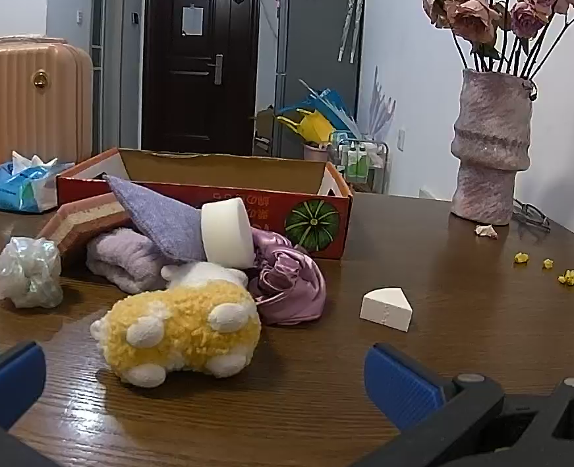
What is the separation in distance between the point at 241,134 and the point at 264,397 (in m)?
4.901

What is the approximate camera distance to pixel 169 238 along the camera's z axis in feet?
1.149

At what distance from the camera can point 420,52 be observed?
5.986 feet

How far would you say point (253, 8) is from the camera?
462.6 centimetres

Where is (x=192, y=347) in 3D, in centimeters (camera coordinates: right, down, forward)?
(-5.6, 6.9, 28.7)

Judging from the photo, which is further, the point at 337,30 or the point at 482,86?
the point at 337,30

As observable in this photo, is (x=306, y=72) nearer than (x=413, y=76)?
No

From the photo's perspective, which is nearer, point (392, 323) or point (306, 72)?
point (392, 323)

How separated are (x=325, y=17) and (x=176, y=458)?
3.241m

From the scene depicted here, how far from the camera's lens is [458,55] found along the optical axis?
4.694ft

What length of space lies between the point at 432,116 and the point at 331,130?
3.678 feet

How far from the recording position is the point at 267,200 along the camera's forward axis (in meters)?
0.517

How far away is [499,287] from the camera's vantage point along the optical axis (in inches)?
19.83

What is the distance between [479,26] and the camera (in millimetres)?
560

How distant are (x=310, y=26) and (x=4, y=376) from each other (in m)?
3.304

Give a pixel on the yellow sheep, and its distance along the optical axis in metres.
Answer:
[182,332], 0.285 metres

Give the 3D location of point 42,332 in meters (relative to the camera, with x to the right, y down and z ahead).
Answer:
(-0.180, 0.075, 0.329)

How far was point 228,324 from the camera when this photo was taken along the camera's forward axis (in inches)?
11.33
